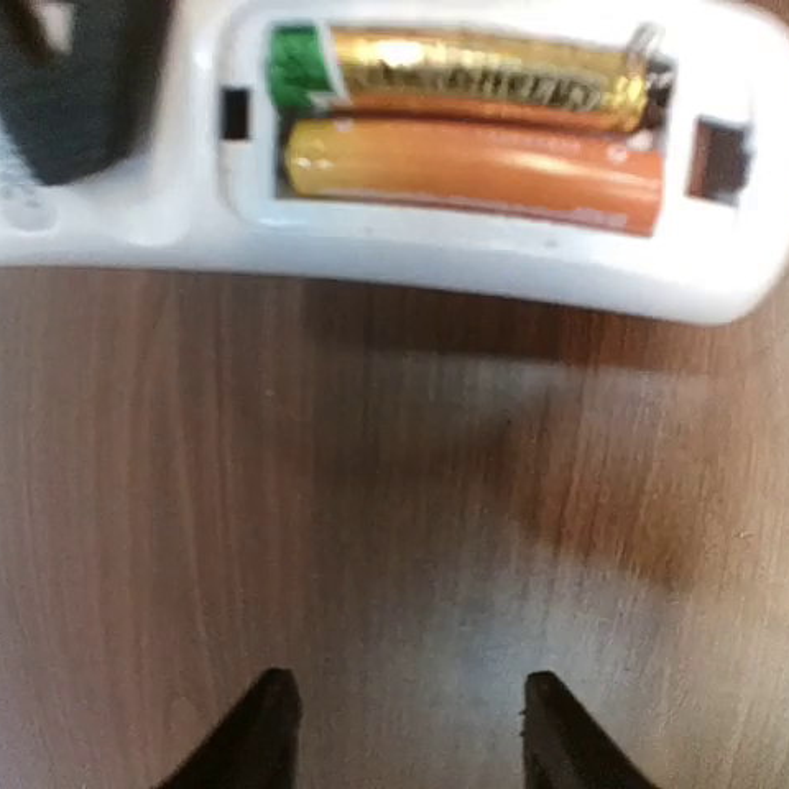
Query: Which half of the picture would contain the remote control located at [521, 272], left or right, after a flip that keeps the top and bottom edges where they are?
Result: left
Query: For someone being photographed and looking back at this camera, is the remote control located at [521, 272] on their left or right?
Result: left
